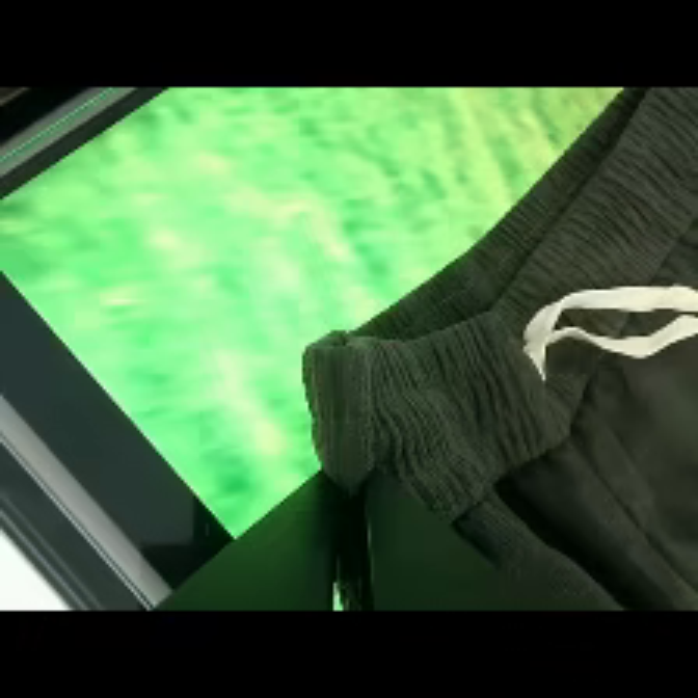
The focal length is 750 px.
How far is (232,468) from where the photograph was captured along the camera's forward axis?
0.317 meters

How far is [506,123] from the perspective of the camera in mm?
366

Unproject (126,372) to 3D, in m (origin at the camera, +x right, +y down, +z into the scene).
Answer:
(-0.085, 0.005, 0.320)

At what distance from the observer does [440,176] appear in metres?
0.357

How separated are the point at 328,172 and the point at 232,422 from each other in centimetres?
12.5

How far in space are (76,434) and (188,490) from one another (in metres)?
0.052

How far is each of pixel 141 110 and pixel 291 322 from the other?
0.399ft

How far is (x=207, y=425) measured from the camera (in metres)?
0.320

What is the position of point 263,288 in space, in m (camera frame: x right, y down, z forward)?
(-0.028, -0.033, 0.335)

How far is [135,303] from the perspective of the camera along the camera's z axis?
32.7 centimetres

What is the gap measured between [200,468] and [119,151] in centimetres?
14.9

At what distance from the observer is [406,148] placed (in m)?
0.358

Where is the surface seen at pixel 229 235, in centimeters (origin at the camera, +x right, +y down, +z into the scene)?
(-4.4, -5.7, 33.8)

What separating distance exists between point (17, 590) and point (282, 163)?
0.216 meters

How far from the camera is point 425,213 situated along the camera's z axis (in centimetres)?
35.1

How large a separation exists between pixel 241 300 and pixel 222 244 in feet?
0.090

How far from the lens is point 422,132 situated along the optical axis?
360 mm

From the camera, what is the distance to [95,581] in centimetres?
30.0
